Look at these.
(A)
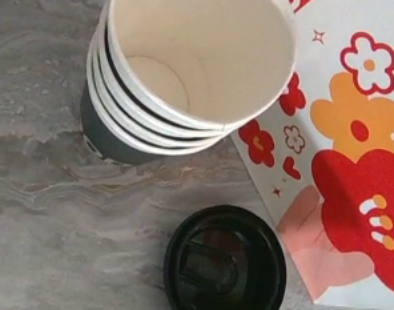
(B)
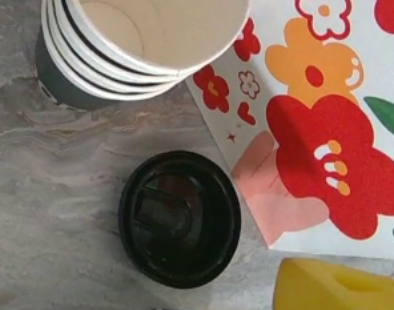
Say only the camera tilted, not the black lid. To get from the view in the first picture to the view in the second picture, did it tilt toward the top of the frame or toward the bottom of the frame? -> toward the bottom of the frame
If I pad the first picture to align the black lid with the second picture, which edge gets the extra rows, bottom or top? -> bottom
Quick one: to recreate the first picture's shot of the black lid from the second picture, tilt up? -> yes
